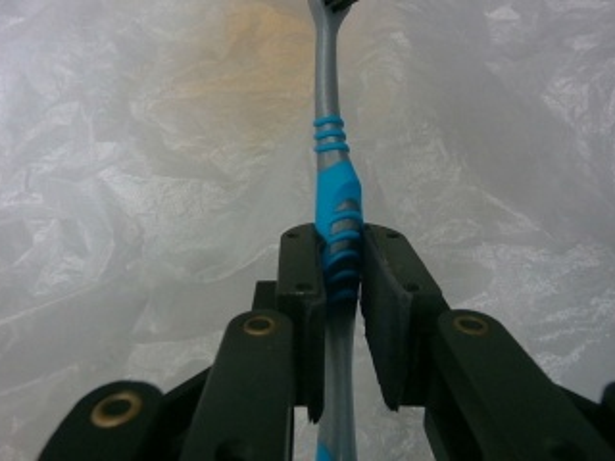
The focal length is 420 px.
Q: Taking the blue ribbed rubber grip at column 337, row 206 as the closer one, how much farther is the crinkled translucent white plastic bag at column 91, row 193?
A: 7.4 centimeters
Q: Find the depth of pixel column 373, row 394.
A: 14.1 centimeters
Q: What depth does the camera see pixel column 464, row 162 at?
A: 16.8 centimeters
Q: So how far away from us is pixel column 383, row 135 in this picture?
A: 17.5 centimeters
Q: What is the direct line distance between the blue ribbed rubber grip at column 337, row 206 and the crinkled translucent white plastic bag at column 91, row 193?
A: 12.2 centimeters
